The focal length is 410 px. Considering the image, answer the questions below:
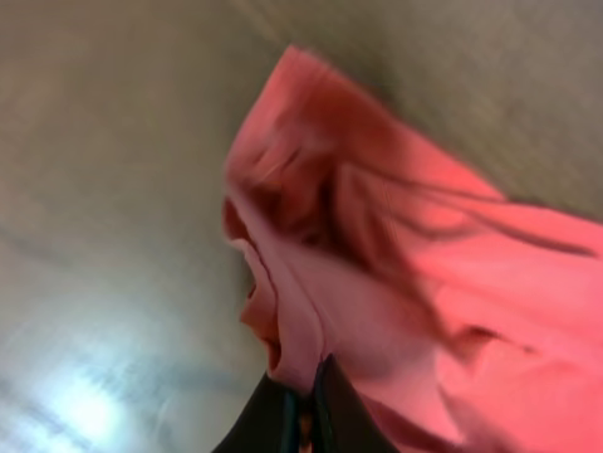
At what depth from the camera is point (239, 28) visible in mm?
256

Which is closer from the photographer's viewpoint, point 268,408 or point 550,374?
point 268,408

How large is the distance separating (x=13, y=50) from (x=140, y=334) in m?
0.170

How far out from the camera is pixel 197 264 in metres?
0.238

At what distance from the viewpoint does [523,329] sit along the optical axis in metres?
0.272

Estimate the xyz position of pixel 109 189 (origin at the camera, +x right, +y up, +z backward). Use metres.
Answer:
(-0.108, 0.021, -0.229)

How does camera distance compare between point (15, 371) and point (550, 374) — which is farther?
point (550, 374)

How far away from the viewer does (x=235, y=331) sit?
0.788ft

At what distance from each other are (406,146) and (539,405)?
20.0 centimetres

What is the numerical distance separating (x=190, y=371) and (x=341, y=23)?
9.48 inches

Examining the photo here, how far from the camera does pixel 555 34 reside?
1.046ft

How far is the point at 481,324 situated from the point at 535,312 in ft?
0.142

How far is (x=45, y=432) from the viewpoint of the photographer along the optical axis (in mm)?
212

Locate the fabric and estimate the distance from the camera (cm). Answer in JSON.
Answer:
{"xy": [427, 290], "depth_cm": 26.1}

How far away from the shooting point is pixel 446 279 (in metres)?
0.263

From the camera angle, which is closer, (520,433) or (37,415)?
(37,415)

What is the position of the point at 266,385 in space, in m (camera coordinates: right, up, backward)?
(-0.006, -0.029, -0.074)

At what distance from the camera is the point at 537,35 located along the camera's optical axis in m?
0.314
